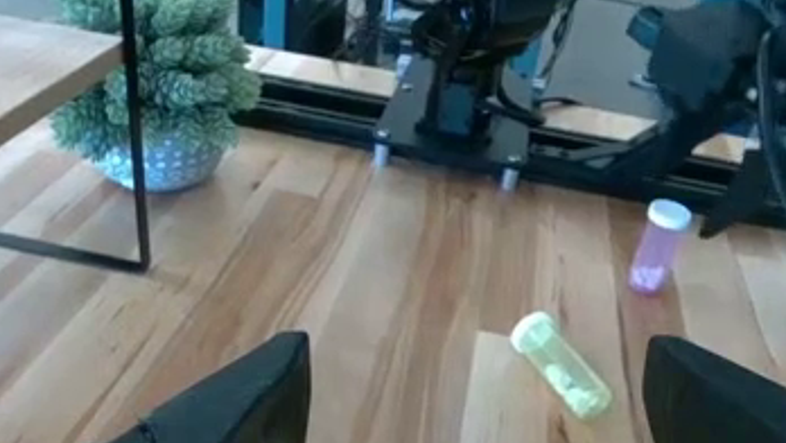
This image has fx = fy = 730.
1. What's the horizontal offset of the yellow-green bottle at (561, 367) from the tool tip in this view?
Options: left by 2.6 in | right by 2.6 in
right by 2.6 in
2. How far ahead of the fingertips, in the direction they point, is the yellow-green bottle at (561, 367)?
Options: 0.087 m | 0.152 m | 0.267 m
0.267 m
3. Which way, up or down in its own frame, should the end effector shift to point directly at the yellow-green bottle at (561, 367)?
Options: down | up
down
